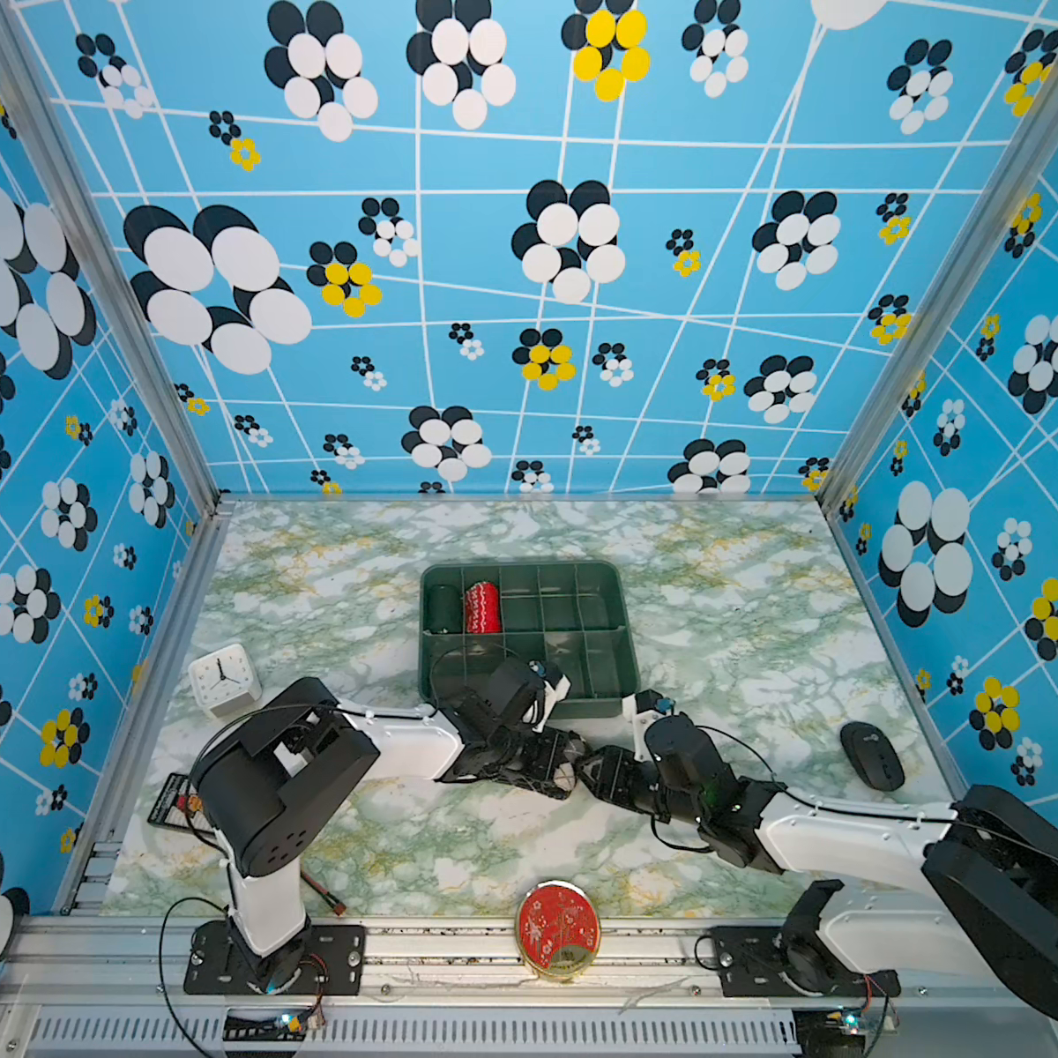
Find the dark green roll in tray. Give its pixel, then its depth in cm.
(443, 605), 100.7 cm
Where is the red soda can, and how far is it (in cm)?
(483, 601), 100.6 cm
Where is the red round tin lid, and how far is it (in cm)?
(560, 925), 74.5 cm
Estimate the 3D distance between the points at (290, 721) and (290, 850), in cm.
9.4
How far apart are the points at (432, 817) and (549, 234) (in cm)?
80.9
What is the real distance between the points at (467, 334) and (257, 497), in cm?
53.5
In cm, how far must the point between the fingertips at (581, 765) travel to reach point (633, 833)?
10.6
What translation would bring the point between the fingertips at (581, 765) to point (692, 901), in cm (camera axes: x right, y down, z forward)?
12.3, 13.9, -8.2
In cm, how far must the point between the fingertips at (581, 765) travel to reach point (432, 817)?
21.0
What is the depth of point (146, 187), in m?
0.846
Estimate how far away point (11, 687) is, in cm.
76.5
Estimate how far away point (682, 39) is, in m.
0.735
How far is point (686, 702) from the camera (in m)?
0.967
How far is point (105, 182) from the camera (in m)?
0.838
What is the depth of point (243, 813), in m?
0.474
